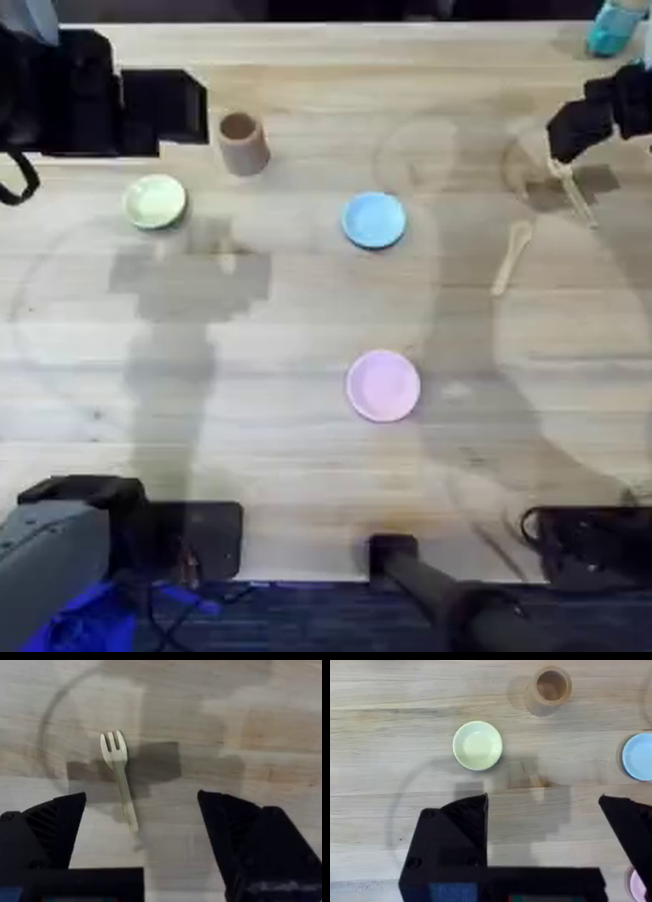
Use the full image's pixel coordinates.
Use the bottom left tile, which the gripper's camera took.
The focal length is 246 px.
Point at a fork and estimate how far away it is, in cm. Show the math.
Location: (121, 775)
Edge pixels: (110, 732), (134, 832)
Size in the image = √((134 - 110)² + (832 - 732)²) = 103 px
Actual size ≈ 11.4 cm
Depth = focal length × actual size / size in the image = 246 × 11.4 / 103 = 27.2 cm
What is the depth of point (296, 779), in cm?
28.2
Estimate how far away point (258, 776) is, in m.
0.277
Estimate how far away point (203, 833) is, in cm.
29.1
